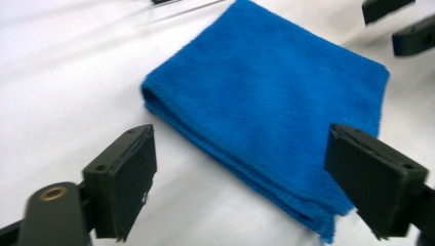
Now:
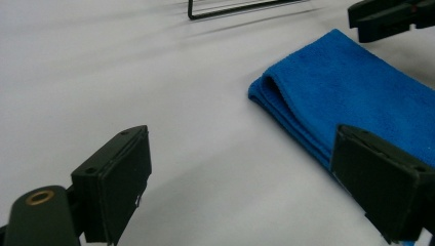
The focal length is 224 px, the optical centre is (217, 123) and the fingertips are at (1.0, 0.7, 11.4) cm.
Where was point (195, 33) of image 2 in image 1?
[159, 18]
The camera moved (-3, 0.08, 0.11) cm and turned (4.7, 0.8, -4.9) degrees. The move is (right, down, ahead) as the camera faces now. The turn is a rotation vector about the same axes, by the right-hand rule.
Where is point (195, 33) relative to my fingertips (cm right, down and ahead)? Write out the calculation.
In image 1: (159, 18)
Lens distortion: small
With the camera's turn undone = (159, 18) rotated by (-4.7, -0.8, 4.9) degrees = (166, 35)
Disparity in x = 166 − 195 = -29 px
Pixels from centre = 166 − 217 = -51 px
Depth = (focal length × move right − pixels from centre × move ahead) / disparity = (224 × (-3) − (-51) × 0.11) / (-29) = (-672 − (-5.61)) / (-29) = -666.39 / (-29) = 23.0 cm
Right of the camera = (x − centre x) × depth / focal length = (195 − 217) × 23.0 / 224 = -2.3 cm
Down from the camera = (y − centre y) × depth / focal length = (33 − 123) × 23.0 / 224 = -9.2 cm
Offset = (right, down, depth) − fingertips = (-2.3, -9.2, 23.0) − (1.0, 0.7, 11.4) = (-3.3, -9.9, 11.6) cm
If I closed now, would that point be between the fingertips? no
